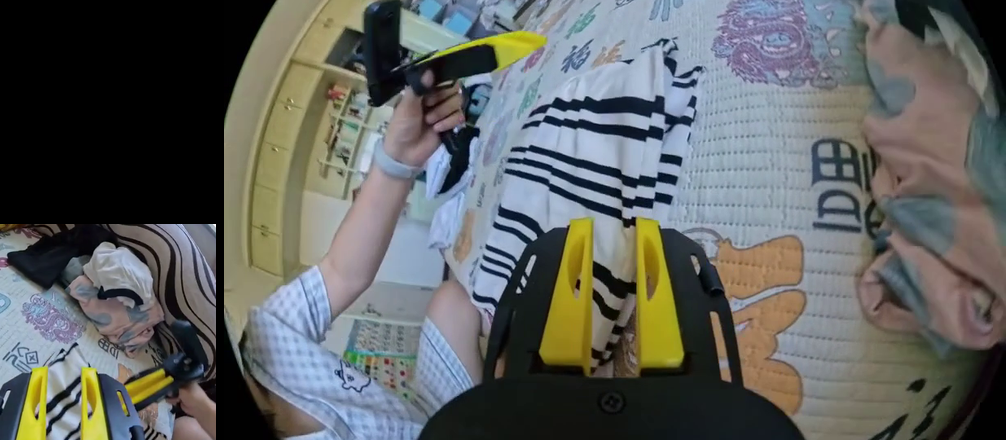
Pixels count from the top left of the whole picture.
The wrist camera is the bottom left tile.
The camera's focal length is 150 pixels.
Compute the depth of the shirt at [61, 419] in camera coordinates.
roughly 0.220m
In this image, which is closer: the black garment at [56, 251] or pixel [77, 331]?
pixel [77, 331]
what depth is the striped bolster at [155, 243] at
roughly 0.421m
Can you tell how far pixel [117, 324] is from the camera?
roughly 0.415m
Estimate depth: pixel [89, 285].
roughly 0.415m
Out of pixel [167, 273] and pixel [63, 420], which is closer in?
pixel [63, 420]
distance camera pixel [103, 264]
roughly 0.382m
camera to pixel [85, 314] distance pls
roughly 0.429m
